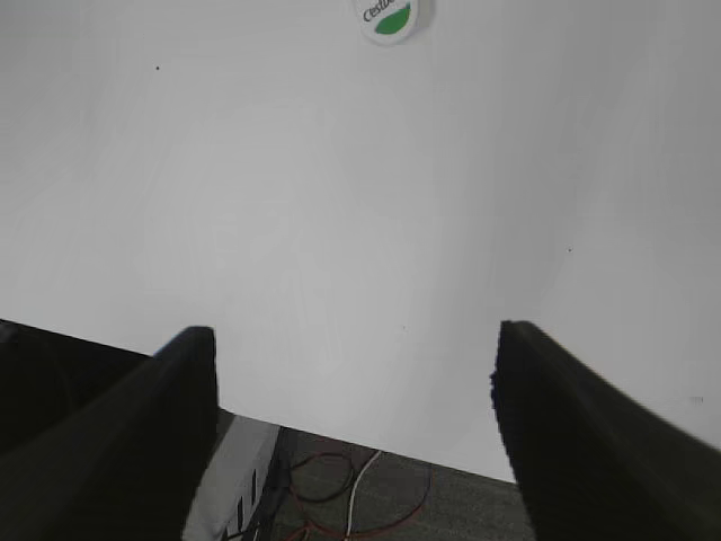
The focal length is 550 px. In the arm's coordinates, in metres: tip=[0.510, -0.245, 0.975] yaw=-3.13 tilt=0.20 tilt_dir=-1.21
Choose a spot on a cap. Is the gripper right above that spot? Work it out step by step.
Cap: at (391, 17)
Going straight down, the gripper lands at: (375, 215)
Offset right in the image ≈ 0.007 m
Offset up in the image ≈ 0.100 m
Image right, in the arm's axes = (cos(yaw), sin(yaw)) = (cos(-3.13), sin(-3.13)) = (-1.000, -0.012)
Image up, in the arm's axes = (-sin(yaw), cos(yaw)) = (0.012, -1.000)
Move = offset right × image right + offset up × image up = 0.007 × (-1.000, -0.012) + 0.100 × (0.012, -1.000) = (-0.006, -0.100) m
Goal = tip + move = (0.510, -0.245) + (-0.006, -0.100) = (0.504, -0.345) m
Length of the move = √((-0.006)² + (-0.100)²) = 0.100 m
Lined up (within 0.02 m)? 0.100 ≥ 0.02, so no
